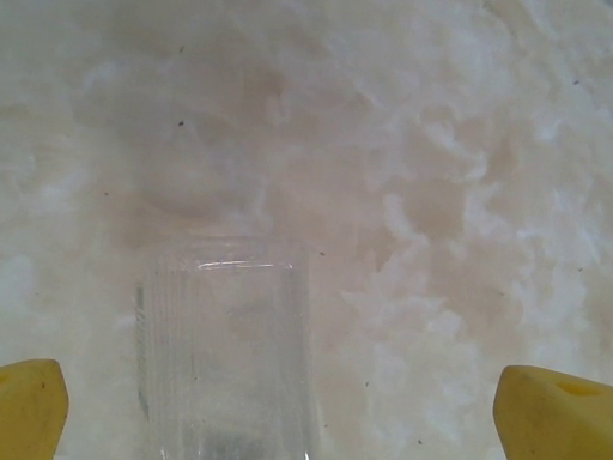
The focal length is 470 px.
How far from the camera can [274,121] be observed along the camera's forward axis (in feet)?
0.74

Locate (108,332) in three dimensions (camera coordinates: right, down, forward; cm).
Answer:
(-8.0, 4.2, 18.7)

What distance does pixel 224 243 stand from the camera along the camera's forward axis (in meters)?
0.21

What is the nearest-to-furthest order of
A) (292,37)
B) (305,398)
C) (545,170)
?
(305,398) < (292,37) < (545,170)

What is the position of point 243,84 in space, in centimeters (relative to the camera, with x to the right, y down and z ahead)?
(-3.0, -7.0, 22.3)

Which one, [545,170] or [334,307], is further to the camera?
[545,170]

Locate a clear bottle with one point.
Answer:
(223,379)

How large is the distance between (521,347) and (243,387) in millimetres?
156

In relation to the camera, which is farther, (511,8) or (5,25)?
(511,8)

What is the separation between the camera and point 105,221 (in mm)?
192

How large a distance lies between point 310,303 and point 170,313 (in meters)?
0.06

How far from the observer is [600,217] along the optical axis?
0.30 meters

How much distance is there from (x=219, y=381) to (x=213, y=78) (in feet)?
0.45

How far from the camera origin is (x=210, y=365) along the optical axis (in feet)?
0.66

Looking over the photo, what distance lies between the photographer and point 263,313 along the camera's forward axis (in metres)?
0.21

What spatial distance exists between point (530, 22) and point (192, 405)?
30.0 cm

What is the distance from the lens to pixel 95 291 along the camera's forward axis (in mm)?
187

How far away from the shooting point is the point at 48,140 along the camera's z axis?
0.614 ft
